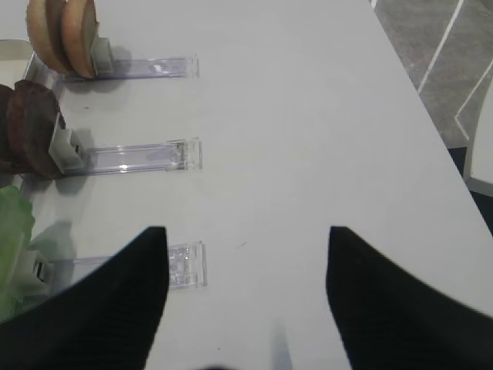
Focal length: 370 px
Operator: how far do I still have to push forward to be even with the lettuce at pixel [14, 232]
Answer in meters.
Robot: About 0.140 meters along the axis.
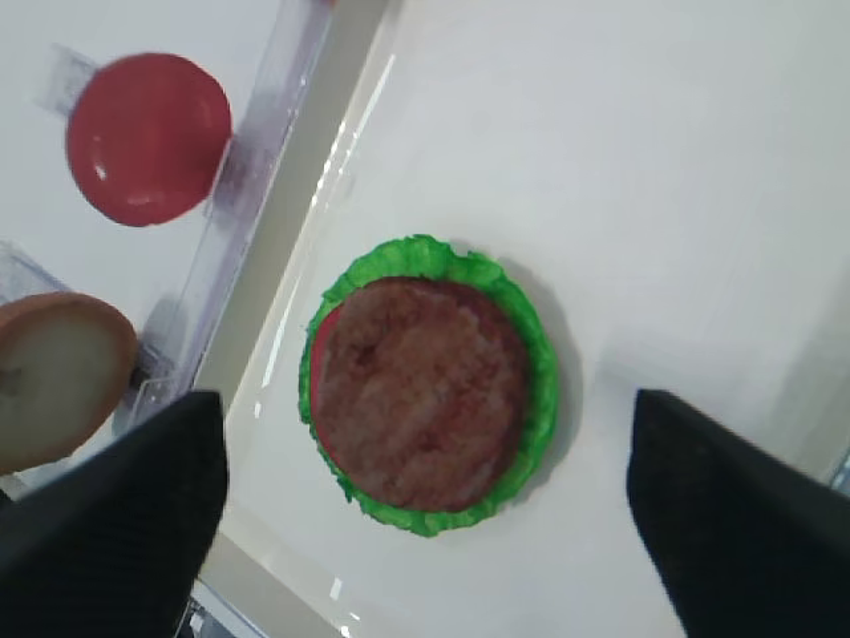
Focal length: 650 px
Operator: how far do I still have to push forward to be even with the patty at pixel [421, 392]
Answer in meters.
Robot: About 0.109 meters along the axis.
